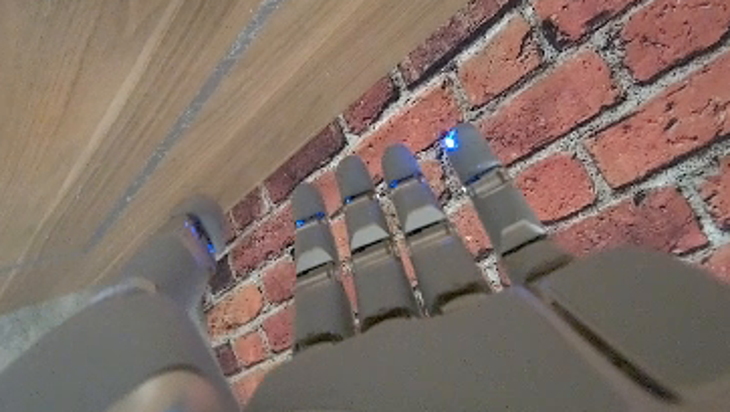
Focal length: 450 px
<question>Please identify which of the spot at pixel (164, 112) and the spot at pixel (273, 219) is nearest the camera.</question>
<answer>the spot at pixel (164, 112)</answer>
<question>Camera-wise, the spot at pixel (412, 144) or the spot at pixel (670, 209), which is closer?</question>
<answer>the spot at pixel (670, 209)</answer>
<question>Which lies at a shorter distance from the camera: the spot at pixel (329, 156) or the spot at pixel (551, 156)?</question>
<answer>the spot at pixel (551, 156)</answer>
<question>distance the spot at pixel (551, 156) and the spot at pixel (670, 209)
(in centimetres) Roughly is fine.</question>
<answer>11 centimeters</answer>
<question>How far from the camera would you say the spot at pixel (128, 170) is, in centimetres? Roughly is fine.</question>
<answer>46 centimeters</answer>
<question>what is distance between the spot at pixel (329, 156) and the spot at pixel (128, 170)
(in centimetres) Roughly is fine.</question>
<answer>29 centimeters</answer>
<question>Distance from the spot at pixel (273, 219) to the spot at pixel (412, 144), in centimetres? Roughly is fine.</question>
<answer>28 centimeters</answer>
